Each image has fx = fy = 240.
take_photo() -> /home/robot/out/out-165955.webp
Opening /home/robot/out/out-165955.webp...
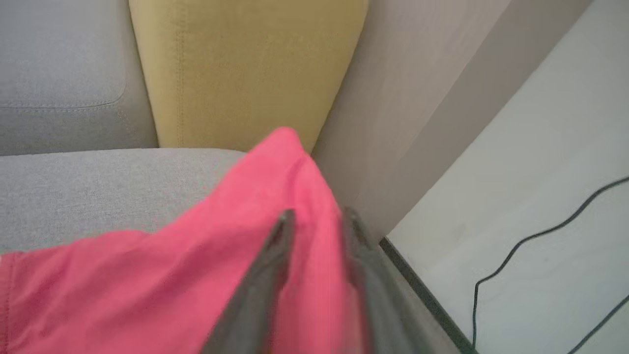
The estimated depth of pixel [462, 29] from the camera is 32.7cm.
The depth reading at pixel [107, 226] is 18.9cm.
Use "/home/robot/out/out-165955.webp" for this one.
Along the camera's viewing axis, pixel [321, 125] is 50.7cm out.
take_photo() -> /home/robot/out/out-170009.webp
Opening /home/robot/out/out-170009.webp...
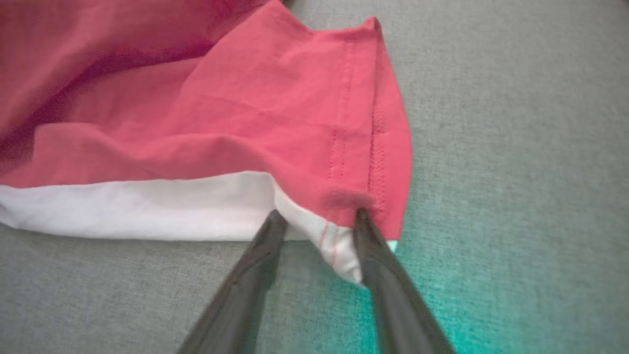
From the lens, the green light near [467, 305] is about 8.8cm away.
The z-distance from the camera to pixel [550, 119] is 11.6cm.
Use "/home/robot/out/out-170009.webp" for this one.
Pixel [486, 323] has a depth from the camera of 8.5cm.
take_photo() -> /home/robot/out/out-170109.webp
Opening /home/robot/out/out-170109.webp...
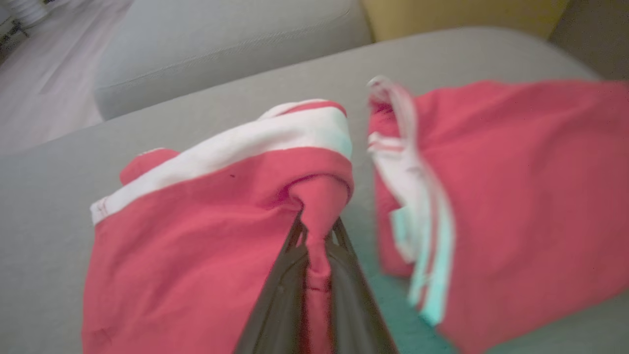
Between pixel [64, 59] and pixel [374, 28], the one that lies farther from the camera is pixel [64, 59].
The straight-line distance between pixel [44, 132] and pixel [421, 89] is 174.1cm.
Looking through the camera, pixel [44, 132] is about 114.4cm away.
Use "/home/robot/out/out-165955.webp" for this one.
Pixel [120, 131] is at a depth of 38.3cm.
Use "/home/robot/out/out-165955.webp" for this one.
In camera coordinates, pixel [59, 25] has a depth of 41.9cm.
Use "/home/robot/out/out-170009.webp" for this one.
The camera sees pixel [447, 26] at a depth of 16.0cm.
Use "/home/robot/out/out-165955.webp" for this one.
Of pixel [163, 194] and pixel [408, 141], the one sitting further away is pixel [408, 141].
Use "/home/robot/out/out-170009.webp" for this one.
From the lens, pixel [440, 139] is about 11.6cm away.
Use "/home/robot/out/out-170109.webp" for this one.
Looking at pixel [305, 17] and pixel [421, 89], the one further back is pixel [305, 17].
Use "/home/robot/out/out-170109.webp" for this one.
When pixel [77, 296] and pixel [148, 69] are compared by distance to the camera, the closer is pixel [77, 296].
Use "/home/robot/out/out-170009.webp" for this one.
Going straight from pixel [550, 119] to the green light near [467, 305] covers 10.5cm.
